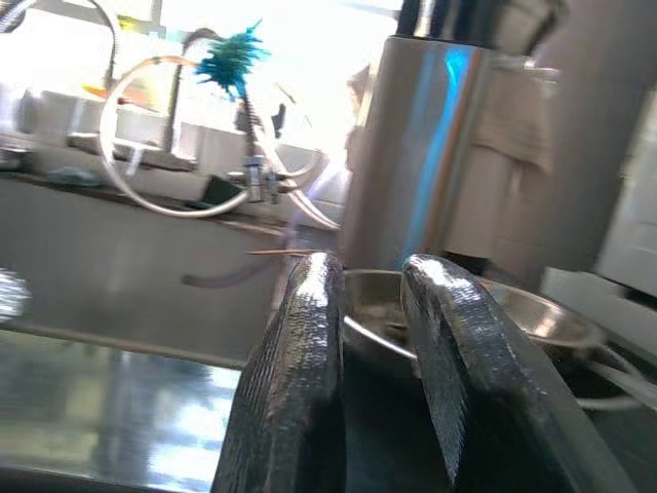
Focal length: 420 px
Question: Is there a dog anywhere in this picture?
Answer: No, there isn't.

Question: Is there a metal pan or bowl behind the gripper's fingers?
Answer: Yes, there is.

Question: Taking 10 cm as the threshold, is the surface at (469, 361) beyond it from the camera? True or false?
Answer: false

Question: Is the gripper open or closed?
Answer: The gripper is open, with a gap between its two fingers.

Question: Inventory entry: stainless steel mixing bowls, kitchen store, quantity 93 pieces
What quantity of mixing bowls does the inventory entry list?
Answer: 93 pieces

